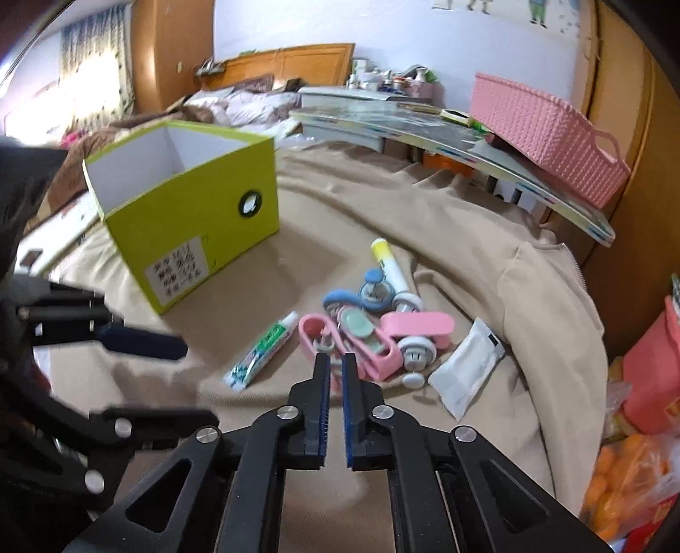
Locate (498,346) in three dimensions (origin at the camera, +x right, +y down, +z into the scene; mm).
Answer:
(116, 39, 162)

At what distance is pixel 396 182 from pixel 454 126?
0.26m

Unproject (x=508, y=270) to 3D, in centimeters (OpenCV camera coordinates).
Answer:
(17.3, -2.2, 22.6)

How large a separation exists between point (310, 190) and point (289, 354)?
8.31 inches

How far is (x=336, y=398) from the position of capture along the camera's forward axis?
0.467 ft

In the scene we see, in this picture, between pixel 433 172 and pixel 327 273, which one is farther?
pixel 433 172

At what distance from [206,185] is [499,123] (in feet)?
1.40

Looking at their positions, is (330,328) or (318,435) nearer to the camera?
(318,435)

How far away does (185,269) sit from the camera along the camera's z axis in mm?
176

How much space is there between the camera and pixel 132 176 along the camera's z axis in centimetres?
27.8

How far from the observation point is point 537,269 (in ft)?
0.68

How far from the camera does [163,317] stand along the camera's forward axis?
17.2 cm

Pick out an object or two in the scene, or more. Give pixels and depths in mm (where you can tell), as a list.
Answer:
- open lime-green box (191,204): 153 mm
- bed (238,106): 1041 mm
- pink woven basket (548,128)
- green-and-white toothpaste tube (264,351): 153 mm
- white sachet (466,370): 146 mm
- yellow-capped lipstick tube (391,268): 204 mm

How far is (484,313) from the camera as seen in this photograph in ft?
0.57

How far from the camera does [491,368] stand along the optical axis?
15.3cm

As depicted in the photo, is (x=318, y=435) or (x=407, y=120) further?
(x=407, y=120)

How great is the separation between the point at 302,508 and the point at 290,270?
6.83 inches

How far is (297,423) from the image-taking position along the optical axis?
0.07 m
